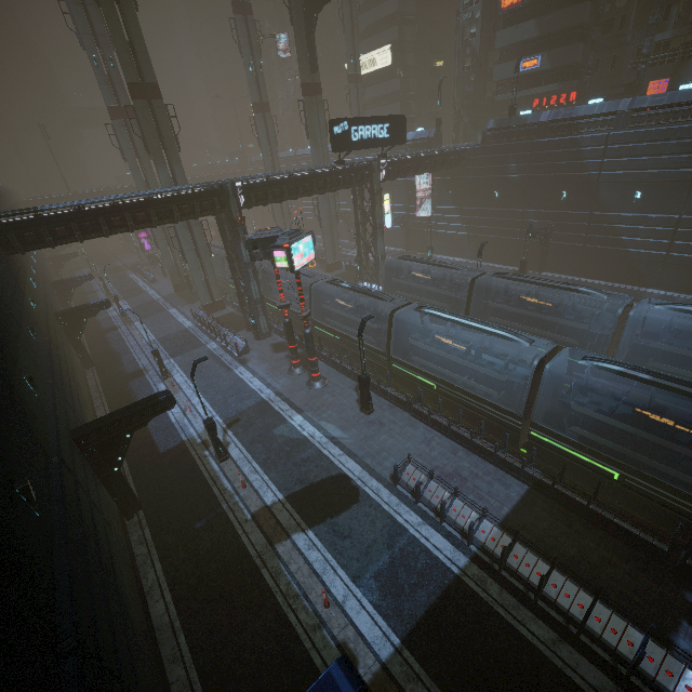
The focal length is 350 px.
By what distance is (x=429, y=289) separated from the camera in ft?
83.6

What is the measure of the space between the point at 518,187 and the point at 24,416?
4013cm

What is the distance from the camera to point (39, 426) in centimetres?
1071

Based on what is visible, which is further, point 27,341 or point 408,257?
point 408,257

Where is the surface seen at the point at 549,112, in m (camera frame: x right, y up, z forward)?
(18.20, 20.80, 30.89)

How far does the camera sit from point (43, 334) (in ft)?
63.4

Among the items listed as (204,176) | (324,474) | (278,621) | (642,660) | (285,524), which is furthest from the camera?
(204,176)

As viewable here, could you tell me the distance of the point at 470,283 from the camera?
22.9 m

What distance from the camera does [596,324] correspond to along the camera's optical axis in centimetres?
1902

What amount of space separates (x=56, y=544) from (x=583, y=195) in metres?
39.9

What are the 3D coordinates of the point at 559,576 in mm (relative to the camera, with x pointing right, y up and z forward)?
(6664, -7204, 10797)

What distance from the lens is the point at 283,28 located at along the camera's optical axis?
68.3 m

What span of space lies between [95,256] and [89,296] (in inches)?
1253

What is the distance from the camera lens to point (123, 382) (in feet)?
83.7

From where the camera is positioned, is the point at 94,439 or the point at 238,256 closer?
the point at 94,439

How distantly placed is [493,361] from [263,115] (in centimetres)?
4216

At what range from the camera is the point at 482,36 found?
41.8 meters

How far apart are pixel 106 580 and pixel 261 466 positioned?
8.19m

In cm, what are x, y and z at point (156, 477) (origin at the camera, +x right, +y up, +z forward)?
(-939, -650, 1712)

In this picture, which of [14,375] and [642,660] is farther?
[14,375]

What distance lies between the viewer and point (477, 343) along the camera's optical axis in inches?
708

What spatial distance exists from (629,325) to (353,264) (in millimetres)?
32747

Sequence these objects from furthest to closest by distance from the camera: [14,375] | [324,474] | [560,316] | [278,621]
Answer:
[560,316] → [324,474] → [278,621] → [14,375]
